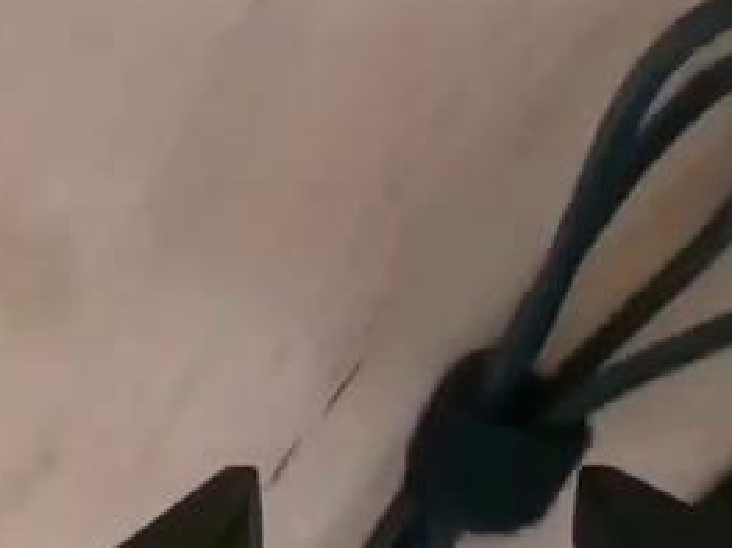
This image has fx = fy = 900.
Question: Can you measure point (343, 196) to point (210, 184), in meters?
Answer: 0.018 m

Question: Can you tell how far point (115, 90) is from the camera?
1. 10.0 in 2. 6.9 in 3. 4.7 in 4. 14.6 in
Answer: 3. 4.7 in

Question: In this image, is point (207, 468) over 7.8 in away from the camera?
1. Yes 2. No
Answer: 2. No

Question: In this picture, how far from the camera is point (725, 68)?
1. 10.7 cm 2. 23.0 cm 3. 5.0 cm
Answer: 1. 10.7 cm

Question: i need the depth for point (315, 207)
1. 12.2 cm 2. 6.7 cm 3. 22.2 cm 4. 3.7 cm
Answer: 1. 12.2 cm

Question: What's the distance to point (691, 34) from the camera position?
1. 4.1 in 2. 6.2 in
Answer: 1. 4.1 in

